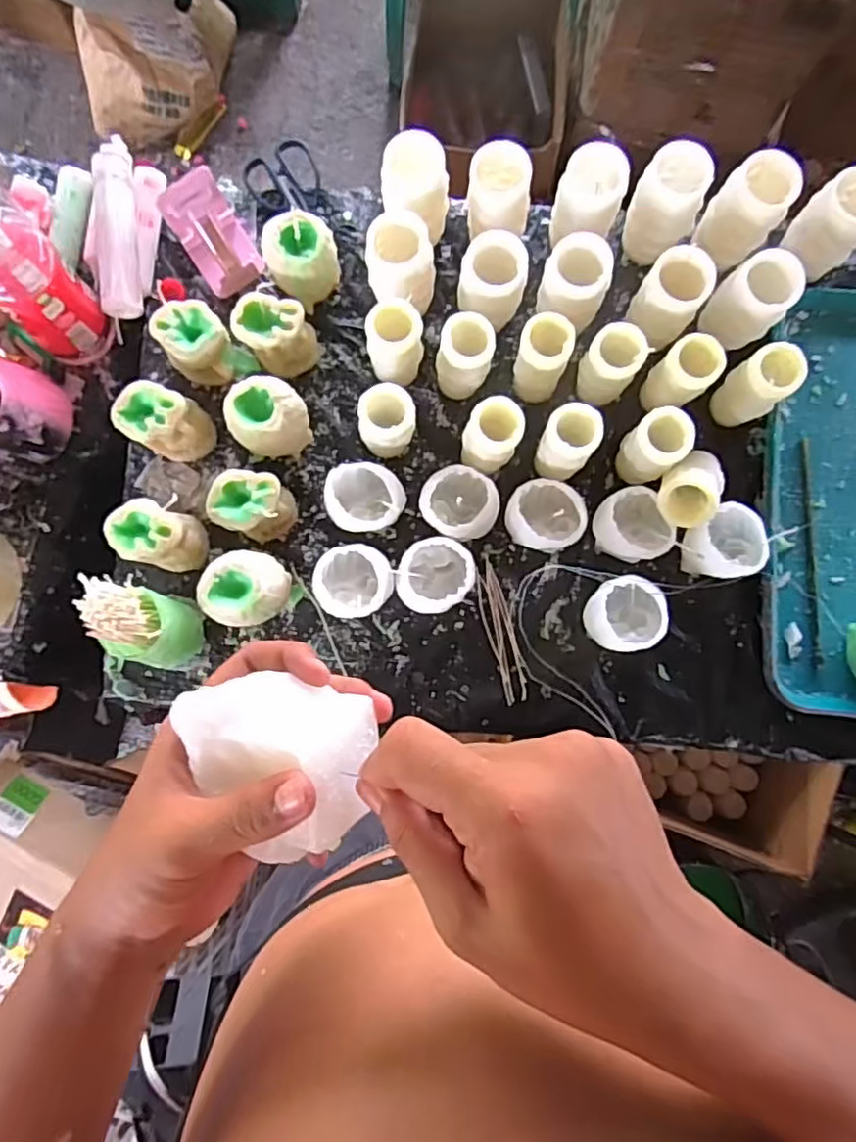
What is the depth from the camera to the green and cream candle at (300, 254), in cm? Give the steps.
Edge pixels: (308, 212), (308, 313)
Actual span across the line of sight ≈ 10.7 cm
Span in the image = 313 - 212 = 101 px
Focal length ≈ 650 px
Distance from the camera = focal length * actual span / span in the image = 650 * 10.7 / 101 = 68.9 cm
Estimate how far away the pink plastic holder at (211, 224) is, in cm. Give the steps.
Edge pixels: (178, 179), (245, 290)
Actual span across the line of sight ≈ 13.6 cm
Span in the image = sqrt((245 - 178)^2 + (290 - 179)^2) = 130 px
Distance from the camera = focal length * actual span / span in the image = 650 * 13.6 / 130 = 68.0 cm
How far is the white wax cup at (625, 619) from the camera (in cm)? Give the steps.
Edge pixels: (581, 617), (669, 617)
Actual span across the line of sight ≈ 8.7 cm
Span in the image = 669 - 581 = 88 px
Distance from the camera = focal length * actual span / span in the image = 650 * 8.7 / 88 = 64.3 cm
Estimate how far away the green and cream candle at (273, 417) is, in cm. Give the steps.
Edge pixels: (223, 417), (309, 418)
Actual span across the line of sight ≈ 8.9 cm
Span in the image = sqrt((309 - 223)^2 + (418 - 417)^2) = 86 px
Distance from the camera = focal length * actual span / span in the image = 650 * 8.9 / 86 = 67.3 cm
